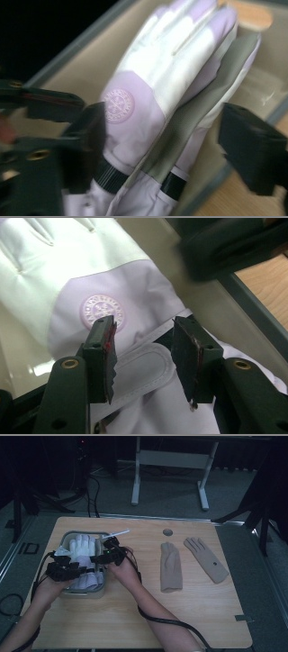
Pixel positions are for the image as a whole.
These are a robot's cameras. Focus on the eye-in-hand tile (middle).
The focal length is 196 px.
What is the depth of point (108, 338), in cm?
8.5
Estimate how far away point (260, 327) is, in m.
0.13
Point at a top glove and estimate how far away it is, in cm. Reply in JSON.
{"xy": [70, 285], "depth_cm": 11.6}
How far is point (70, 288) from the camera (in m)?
0.12
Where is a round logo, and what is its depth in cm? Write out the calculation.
Location: (103, 311)
Edge pixels: (82, 311), (122, 310)
Size in pixels = √((122 − 82)² + (311 − 310)²) = 40 px
True size ≈ 2.4 cm
Distance = focal length × true size ÷ size in pixels = 196 × 2.4 ÷ 40 = 11.8 cm
